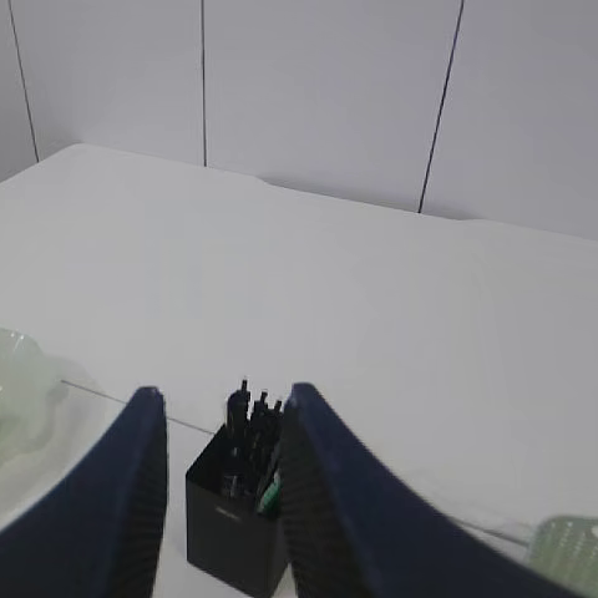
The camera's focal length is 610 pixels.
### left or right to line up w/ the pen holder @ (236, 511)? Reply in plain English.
Compared with the jaws, the pen holder @ (236, 511) is off to the right.

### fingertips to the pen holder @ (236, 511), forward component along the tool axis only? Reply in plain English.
Moving straight along its axis, the tool tip reaches the level of the pen holder @ (236, 511) after 222 mm.

